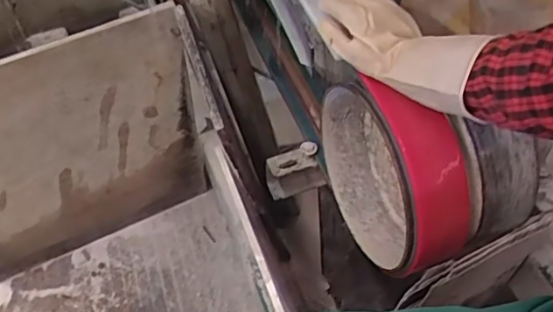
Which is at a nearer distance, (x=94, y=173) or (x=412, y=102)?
(x=412, y=102)

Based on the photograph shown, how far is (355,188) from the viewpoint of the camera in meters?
0.870

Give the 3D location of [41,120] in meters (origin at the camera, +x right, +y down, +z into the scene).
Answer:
(-0.433, -0.065, 0.988)

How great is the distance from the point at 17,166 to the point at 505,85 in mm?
911

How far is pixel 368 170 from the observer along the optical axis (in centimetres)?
88.3

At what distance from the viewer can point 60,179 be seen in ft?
3.711

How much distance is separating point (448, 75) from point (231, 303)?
0.898m

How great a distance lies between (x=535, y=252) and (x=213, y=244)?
75.9 centimetres

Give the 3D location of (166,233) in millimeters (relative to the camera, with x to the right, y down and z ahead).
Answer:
(-285, 201, 1391)

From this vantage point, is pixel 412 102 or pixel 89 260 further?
pixel 89 260

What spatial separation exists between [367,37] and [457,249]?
0.300 metres

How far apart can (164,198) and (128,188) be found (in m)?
0.123

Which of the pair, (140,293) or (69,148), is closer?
(69,148)

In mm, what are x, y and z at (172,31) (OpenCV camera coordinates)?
(-192, -231, 994)

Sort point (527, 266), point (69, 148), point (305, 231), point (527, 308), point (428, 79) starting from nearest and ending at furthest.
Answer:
point (527, 308) → point (428, 79) → point (527, 266) → point (69, 148) → point (305, 231)

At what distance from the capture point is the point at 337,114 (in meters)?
0.833

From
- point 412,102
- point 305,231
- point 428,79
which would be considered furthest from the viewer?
point 305,231

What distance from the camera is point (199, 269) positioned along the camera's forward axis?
4.341 ft

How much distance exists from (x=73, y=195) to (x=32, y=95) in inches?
13.01

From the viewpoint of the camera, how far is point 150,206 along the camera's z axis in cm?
136.7

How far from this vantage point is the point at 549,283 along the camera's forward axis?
2.586ft

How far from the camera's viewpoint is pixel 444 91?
1.747 ft

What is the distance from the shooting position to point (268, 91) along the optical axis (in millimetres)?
1495
